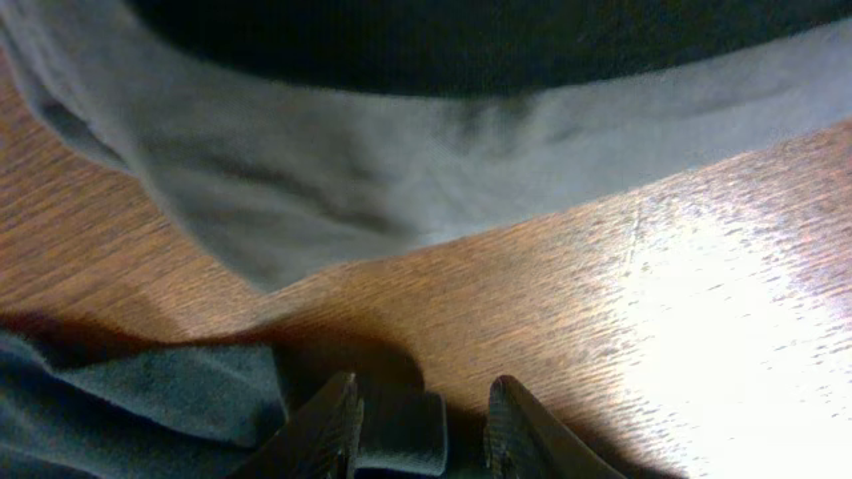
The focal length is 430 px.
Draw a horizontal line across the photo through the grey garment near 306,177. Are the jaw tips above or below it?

below

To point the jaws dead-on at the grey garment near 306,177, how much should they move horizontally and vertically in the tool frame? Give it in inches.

left: 0.9 in, up: 1.9 in

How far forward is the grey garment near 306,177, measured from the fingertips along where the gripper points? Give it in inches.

~0.3 in

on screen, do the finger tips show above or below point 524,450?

above

